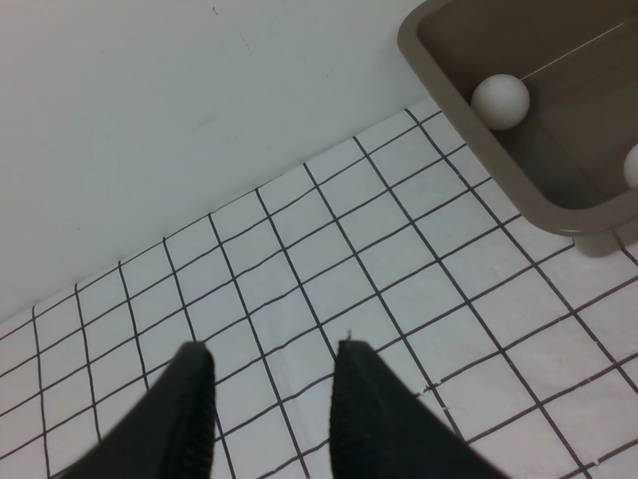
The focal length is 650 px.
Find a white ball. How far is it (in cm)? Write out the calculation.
Position in the image: (502, 96)
Edges: (482, 82), (521, 121)
Apparent size = √((521 - 482)² + (121 - 82)²) = 55 px
Real size ≈ 4.0 cm
Depth = focal length × real size / apparent size = 650 × 4.0 / 55 = 47.3 cm
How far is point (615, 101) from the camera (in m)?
0.467
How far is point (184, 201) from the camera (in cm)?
57.3
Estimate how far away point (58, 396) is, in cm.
54.1
